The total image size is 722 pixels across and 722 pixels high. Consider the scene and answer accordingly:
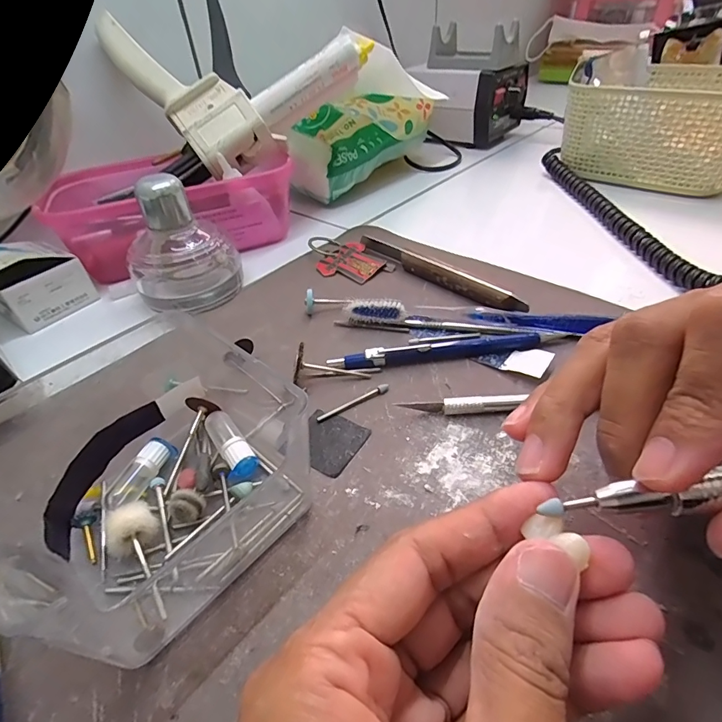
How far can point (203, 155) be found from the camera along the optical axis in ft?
1.080

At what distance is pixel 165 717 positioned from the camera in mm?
133

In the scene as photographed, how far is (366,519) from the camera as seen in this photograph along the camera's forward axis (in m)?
0.178

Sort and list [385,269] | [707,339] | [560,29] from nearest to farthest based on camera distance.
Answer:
[707,339], [385,269], [560,29]

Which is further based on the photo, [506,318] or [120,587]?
[506,318]

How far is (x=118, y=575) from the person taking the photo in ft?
0.532

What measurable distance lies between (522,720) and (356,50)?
407mm

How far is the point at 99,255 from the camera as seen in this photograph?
1.088 ft

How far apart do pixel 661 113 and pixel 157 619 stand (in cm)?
48.6

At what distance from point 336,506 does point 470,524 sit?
8.2 centimetres

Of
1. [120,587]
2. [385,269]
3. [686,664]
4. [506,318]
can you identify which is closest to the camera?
[686,664]

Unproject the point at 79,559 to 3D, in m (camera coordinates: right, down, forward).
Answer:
(-0.110, 0.077, 0.169)

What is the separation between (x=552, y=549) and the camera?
10.1cm

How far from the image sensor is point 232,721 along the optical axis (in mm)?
131

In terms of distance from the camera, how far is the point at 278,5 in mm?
572

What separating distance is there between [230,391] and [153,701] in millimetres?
139

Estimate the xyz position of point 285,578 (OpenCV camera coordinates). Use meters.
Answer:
(-0.028, 0.082, 0.163)

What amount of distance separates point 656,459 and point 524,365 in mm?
137

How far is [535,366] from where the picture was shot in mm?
233

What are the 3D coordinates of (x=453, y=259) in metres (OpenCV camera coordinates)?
(0.073, -0.080, 0.339)

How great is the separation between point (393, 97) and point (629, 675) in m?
0.497

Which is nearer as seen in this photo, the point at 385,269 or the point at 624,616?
the point at 624,616

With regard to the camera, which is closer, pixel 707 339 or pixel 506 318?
pixel 707 339
